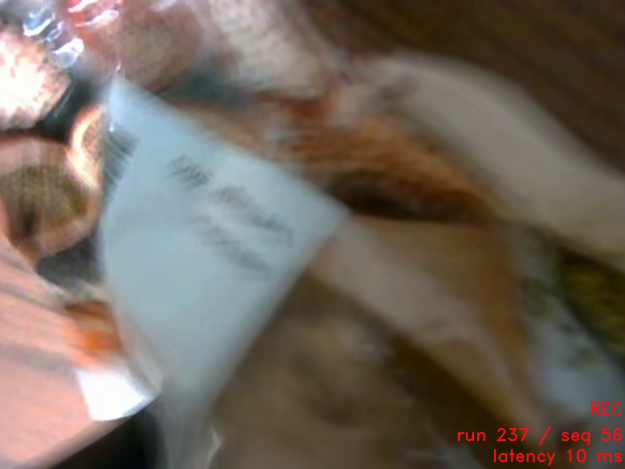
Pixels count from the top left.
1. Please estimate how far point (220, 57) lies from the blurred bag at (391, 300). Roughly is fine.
46 mm
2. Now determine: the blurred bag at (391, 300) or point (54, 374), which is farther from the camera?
Point (54, 374)
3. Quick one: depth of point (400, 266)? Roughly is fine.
68 mm
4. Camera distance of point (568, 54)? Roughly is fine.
63 mm
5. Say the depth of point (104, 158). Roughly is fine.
73 mm
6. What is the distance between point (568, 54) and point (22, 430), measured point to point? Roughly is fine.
150 mm
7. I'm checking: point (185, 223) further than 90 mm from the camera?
No
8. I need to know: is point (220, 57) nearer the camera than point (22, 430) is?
Yes
